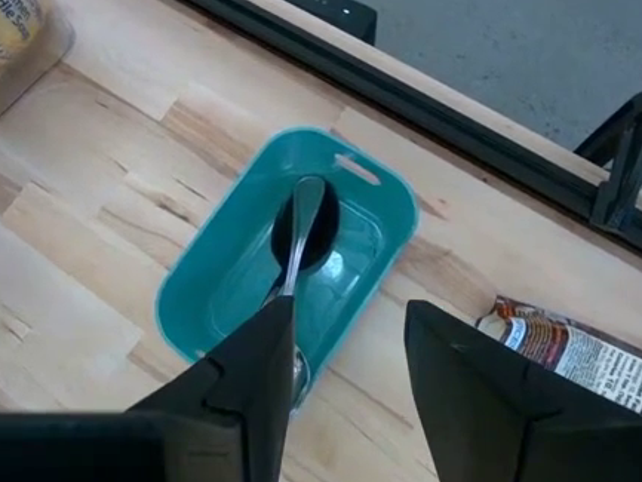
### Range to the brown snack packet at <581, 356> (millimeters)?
About 303 millimeters.

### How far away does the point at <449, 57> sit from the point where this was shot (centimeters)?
About 131.7 centimeters.

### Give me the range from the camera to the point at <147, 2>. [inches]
About 15.6 inches.

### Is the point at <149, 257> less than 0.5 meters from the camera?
Yes.

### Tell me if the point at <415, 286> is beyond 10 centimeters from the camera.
Yes.

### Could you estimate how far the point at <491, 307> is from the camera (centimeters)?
About 32.1 centimeters.

